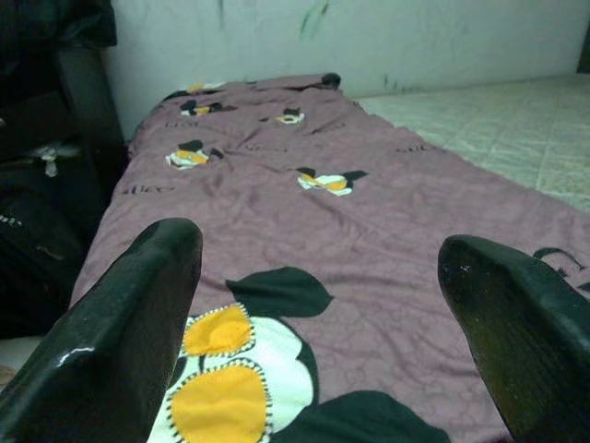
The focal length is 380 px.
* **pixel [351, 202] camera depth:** 55.8 cm
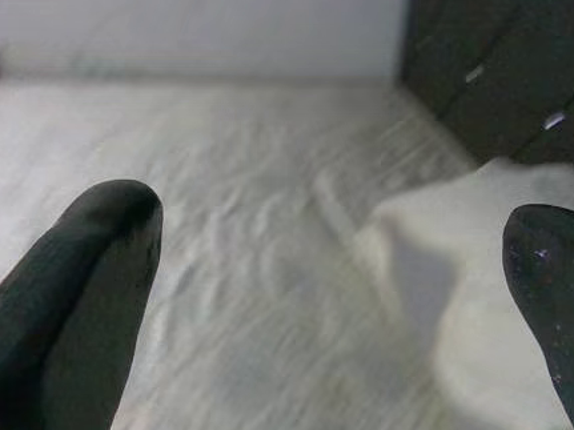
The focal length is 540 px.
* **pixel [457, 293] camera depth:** 54.4 cm
